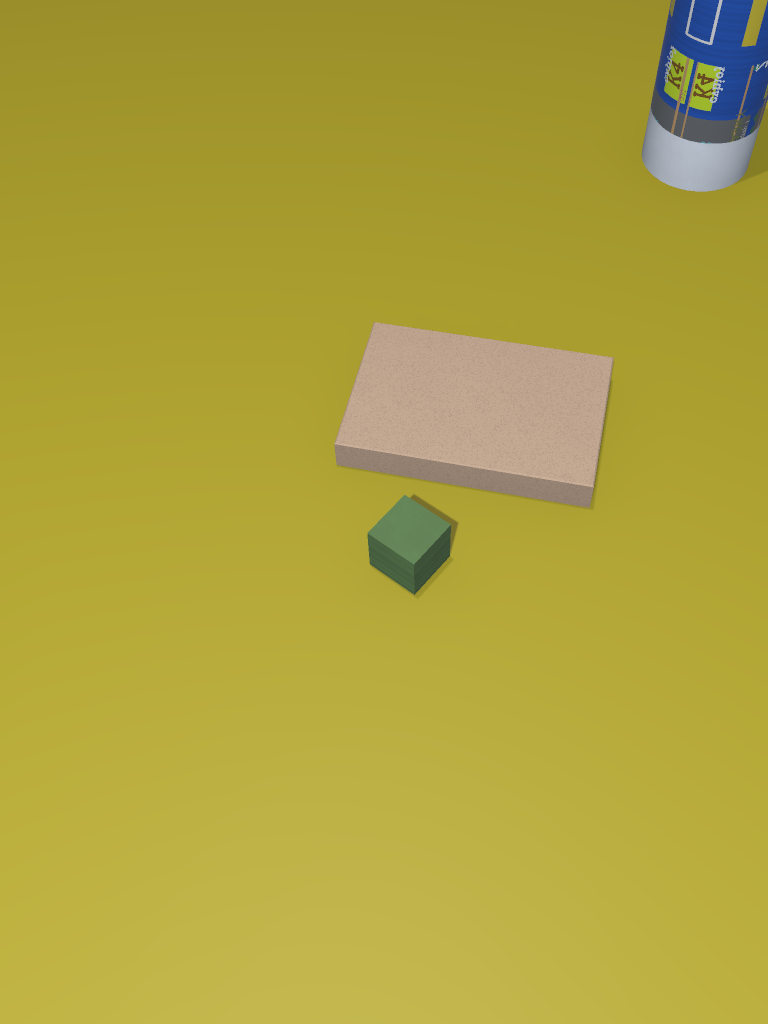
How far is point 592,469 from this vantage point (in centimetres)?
60.7

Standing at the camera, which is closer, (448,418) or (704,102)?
(448,418)

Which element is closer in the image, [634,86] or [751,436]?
[751,436]

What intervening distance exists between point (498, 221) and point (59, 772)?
46.3 cm

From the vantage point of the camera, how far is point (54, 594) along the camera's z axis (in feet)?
1.96

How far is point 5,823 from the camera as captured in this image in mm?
526

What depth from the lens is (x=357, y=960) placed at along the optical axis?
48.5cm

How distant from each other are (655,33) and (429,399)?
0.44 metres

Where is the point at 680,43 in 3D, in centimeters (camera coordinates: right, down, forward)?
(18.9, -29.9, 69.4)

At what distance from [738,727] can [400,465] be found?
0.23 meters

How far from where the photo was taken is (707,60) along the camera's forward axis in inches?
27.07

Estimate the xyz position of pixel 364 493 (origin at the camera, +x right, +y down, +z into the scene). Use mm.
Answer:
(-11, -11, 629)

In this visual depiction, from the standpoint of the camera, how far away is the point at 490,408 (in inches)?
24.96

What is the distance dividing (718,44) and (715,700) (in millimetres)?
409

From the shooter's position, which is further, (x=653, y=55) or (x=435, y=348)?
(x=653, y=55)

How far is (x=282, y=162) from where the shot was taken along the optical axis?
0.80 meters

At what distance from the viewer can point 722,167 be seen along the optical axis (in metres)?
0.75
